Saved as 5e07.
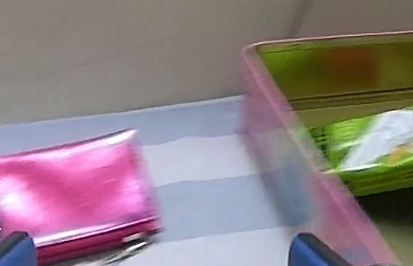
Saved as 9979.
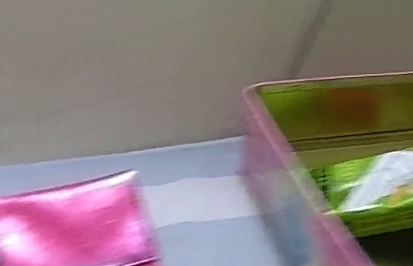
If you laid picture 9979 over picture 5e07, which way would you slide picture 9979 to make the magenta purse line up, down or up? Up
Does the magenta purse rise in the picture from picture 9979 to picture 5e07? Yes
